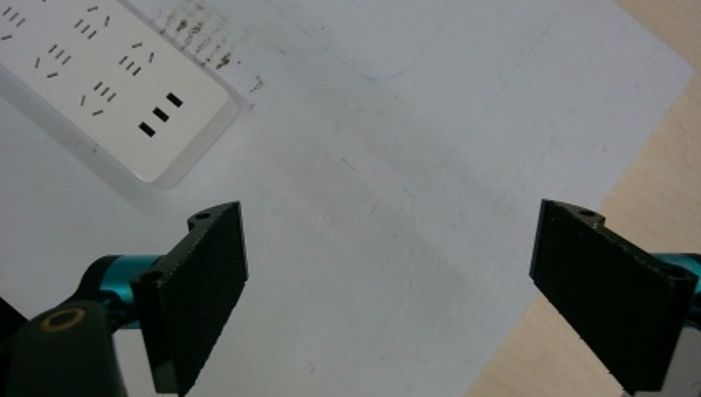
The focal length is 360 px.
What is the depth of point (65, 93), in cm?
24.8
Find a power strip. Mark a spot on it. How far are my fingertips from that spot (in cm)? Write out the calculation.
Where the fingertips would meet: pixel (378, 219), depth ≈ 11.2 cm
Power strip: pixel (133, 95), depth ≈ 25.0 cm
Ahead = object depth - fingertip depth = 25.0 - 11.2 = 13.8 cm
Right of the fingertips ≈ -16.1 cm
Down from the fingertips ≈ -7.9 cm
Straight-line distance = √(ahead² + right² + down²) = √(13.8² + (-16.1)² + (-7.9)²) = 22.6 cm
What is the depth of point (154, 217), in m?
0.270
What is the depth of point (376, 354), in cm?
26.8
